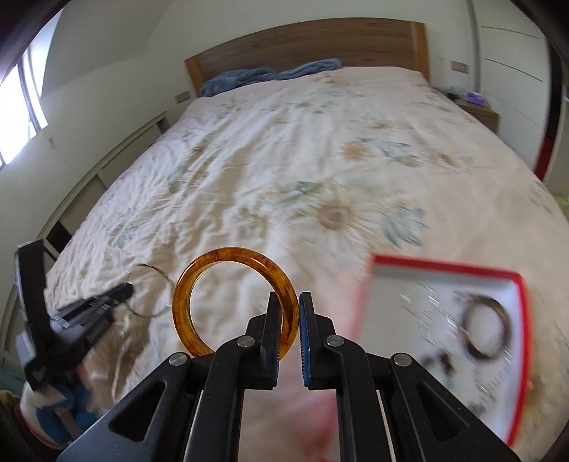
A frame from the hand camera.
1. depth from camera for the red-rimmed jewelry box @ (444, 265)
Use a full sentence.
The red-rimmed jewelry box @ (444, 265) lies at roughly 18.1 centimeters from the camera.
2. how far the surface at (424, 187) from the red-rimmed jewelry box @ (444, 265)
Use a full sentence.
The surface at (424, 187) and the red-rimmed jewelry box @ (444, 265) are 17.3 centimeters apart.
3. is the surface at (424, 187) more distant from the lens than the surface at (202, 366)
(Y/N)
Y
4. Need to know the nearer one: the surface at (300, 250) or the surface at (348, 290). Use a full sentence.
Comparing the surface at (300, 250) and the surface at (348, 290), the smaller distance from the camera belongs to the surface at (348, 290).
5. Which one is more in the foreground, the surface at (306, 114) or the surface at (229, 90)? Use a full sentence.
Comparing the surface at (306, 114) and the surface at (229, 90), the smaller distance from the camera belongs to the surface at (306, 114).
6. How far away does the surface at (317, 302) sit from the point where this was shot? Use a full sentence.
The camera is separated from the surface at (317, 302) by 23.1 centimeters.
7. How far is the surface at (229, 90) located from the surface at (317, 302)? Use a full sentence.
The real-world distance between the surface at (229, 90) and the surface at (317, 302) is approximately 136.7 centimeters.
